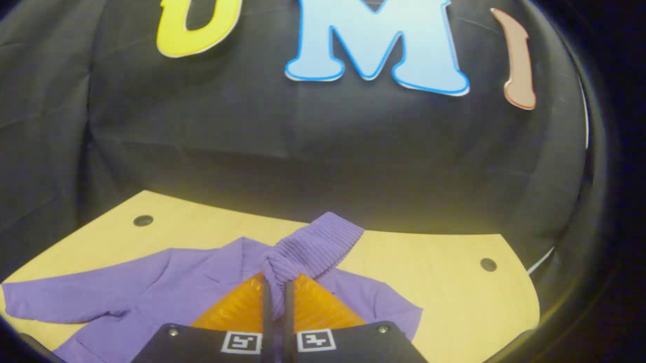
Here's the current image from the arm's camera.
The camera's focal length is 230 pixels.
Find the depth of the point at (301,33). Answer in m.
0.355 meters

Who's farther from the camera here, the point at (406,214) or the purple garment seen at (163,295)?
The point at (406,214)

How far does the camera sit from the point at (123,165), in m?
0.526 meters

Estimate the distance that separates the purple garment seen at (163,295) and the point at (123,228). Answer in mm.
268 millimeters

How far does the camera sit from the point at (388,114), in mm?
399 millimeters

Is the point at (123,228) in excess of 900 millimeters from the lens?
No

